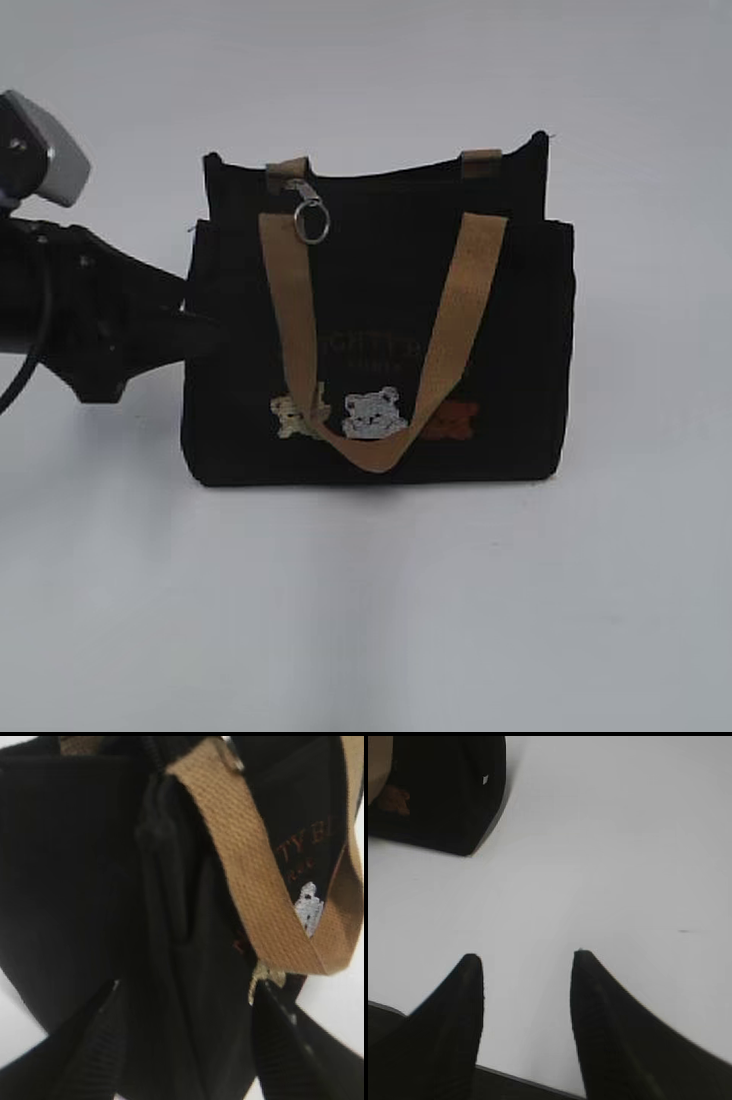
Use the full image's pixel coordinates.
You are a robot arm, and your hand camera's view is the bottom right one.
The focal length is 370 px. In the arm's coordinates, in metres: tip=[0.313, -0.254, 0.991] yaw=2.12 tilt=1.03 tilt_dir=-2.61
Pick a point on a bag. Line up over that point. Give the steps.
Bag: pixel (440, 789)
Spot straight below the gripper: (521, 1091)
Offset right in the picture ≈ -0.082 m
Offset up in the picture ≈ 0.267 m
Picture right, in the arm's axes = (cos(yaw), sin(yaw)) = (cos(2.12), sin(2.12)) = (-0.522, 0.853)
Picture up, in the arm's axes = (-sin(yaw), cos(yaw)) = (-0.853, -0.522)
Move = offset right · picture right + offset up · picture up = -0.082 · (-0.522, 0.853) + 0.267 · (-0.853, -0.522) = (-0.185, -0.209) m
Target = tip + move = (0.313, -0.254) + (-0.185, -0.209) = (0.128, -0.463) m
Length of the move = √((-0.185)² + (-0.209)²) = 0.279 m
Lined up already (within 0.02 m)? 0.279 ≥ 0.02, so no
